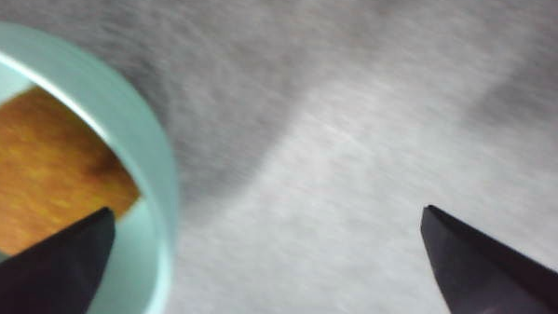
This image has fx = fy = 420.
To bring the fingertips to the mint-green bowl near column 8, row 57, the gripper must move 59 mm left, 51 mm up and 11 mm back.
